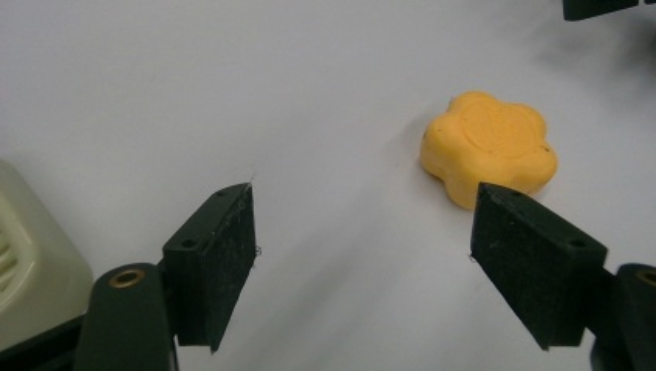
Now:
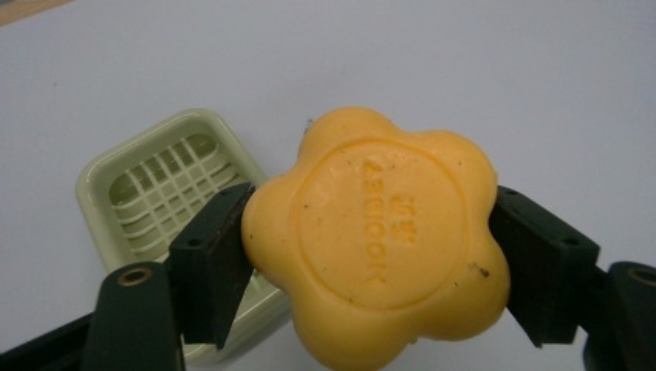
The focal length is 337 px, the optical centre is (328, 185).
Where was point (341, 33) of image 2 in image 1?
[158, 42]
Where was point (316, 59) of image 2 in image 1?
[127, 69]
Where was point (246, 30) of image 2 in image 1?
[51, 48]
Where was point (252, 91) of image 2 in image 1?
[47, 108]
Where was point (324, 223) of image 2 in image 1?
moved
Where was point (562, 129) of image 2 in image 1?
[377, 106]
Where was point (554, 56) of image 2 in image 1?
[372, 43]
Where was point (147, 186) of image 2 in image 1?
out of view
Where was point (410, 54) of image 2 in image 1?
[229, 55]
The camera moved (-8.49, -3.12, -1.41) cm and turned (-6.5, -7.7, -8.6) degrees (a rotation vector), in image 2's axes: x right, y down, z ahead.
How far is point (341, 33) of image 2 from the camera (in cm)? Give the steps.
In image 1: (158, 42)
Lens distortion: small
With the camera's turn undone = (158, 42) rotated by (6.5, 7.7, 8.6) degrees = (229, -17)
Shift in x = 229 - 341 = -112 px
Pixels from centre = 229 - 328 = -99 px
Depth = (focal length × move right - pixels from centre × move ahead) / shift = (337 × (-8.49) - (-99) × (-1.41)) / (-112) = (-2861.13 - 139.59) / (-112) = -3000.72 / (-112) = 26.8 cm
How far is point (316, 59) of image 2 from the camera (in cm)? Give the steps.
In image 1: (127, 69)
Lens distortion: small
With the camera's turn undone = (127, 69) rotated by (6.5, 7.7, 8.6) degrees = (197, 8)
Shift in x = 197 - 316 = -119 px
Pixels from centre = 197 - 328 = -131 px
Depth = (focal length × move right - pixels from centre × move ahead) / shift = (337 × (-8.49) - (-131) × (-1.41)) / (-119) = (-2861.13 - 184.71) / (-119) = -3045.84 / (-119) = 25.6 cm
